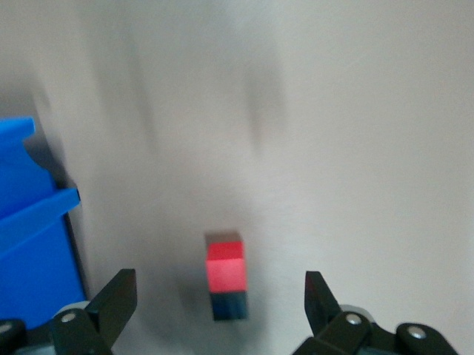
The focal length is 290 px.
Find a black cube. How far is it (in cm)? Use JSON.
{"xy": [228, 305], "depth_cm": 26.2}
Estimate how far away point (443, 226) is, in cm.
27.1
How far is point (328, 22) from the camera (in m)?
0.23
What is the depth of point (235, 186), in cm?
27.7
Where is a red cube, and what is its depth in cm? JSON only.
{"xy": [225, 268], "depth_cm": 25.1}
